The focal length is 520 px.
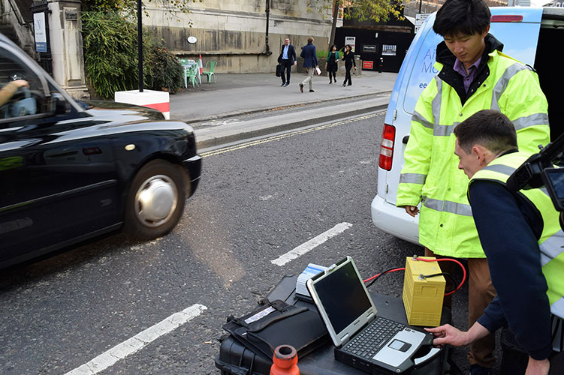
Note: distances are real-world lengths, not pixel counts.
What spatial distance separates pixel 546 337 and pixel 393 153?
7.66 feet

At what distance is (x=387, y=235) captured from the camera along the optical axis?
4965 millimetres

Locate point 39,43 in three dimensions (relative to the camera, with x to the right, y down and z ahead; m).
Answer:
(-5.91, -3.52, 12.59)

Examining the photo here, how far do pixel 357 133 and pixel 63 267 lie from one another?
7487mm

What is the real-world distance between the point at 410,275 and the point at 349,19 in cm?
3159

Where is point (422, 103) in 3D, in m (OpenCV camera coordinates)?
(0.80, -0.48, 2.97)

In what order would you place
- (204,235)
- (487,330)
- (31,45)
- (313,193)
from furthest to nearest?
(31,45), (313,193), (204,235), (487,330)

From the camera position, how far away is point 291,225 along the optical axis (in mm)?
5191

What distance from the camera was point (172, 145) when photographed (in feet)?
15.3

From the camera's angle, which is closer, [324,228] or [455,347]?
[455,347]

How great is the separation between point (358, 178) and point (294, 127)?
4330mm

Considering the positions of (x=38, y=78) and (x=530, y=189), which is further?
(x=38, y=78)

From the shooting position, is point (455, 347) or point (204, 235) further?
point (204, 235)

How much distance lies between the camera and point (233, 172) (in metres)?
7.20

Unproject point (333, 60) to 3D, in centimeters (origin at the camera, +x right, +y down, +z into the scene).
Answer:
(211, -526, 2149)

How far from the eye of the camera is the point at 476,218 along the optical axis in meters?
1.93

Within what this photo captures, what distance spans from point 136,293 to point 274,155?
477cm

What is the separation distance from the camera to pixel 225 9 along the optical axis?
24.9 metres

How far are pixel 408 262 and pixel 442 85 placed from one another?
1004 mm

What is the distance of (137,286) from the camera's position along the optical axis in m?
3.87

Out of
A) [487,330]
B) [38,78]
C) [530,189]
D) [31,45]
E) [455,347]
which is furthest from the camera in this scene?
[31,45]

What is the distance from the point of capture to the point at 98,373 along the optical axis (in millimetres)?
2877

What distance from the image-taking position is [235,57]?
25900 millimetres
